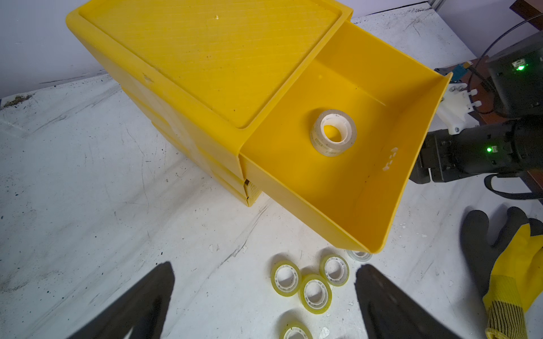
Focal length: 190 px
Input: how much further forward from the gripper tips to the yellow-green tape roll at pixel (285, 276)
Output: 0.137 meters
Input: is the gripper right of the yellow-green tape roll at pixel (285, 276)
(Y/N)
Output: N
